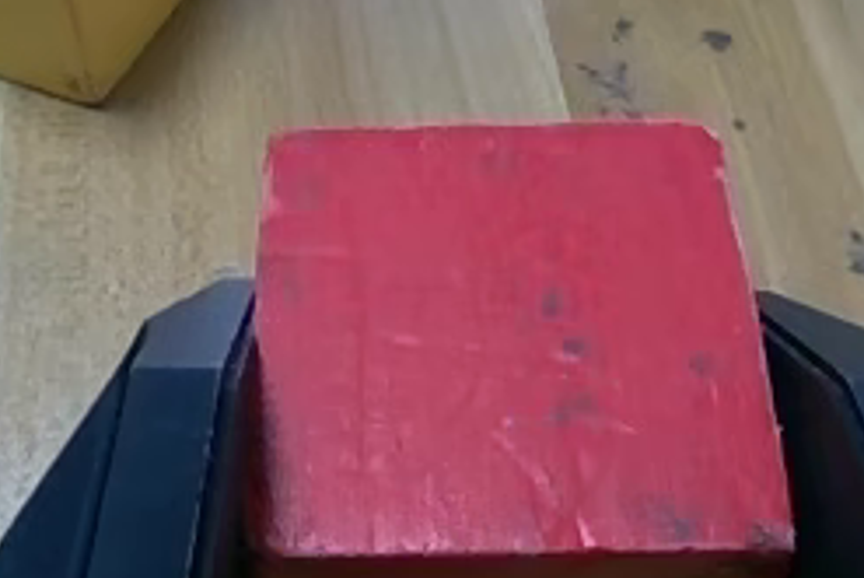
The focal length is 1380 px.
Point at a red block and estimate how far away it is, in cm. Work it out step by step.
Position in the image: (522, 502)
Edge pixels: (259, 428), (773, 422)
Size in pixels = sqrt((773 - 259)^2 + (428 - 422)^2) = 514 px
Physical size: about 4.0 cm
Depth = focal length * physical size / size in pixels = 1380 * 4.0 / 514 = 10.7 cm
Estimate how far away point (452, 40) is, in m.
0.203
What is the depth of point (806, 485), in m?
0.109
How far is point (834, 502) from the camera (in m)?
0.103
